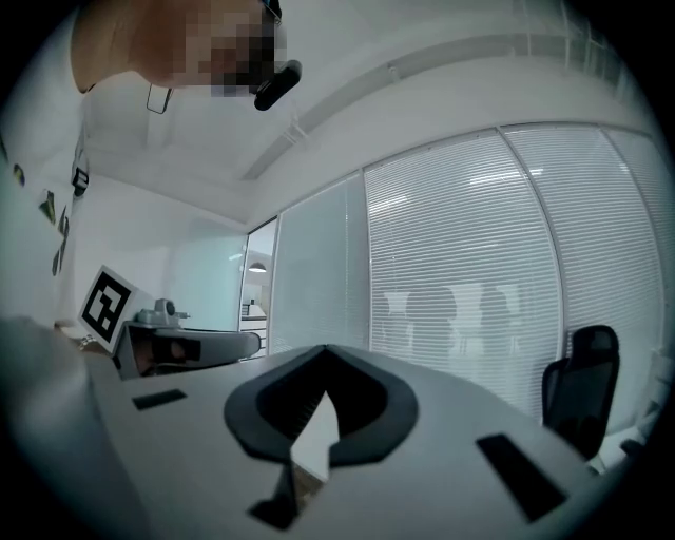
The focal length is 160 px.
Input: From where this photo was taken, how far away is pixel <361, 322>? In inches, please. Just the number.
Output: 39.7
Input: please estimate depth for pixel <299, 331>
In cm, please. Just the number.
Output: 132.2
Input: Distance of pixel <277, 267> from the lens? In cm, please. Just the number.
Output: 167.3
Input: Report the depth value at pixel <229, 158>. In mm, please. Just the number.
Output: 1982
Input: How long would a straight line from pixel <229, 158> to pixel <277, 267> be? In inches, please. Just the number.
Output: 82.2
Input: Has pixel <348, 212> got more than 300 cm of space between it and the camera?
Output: No.
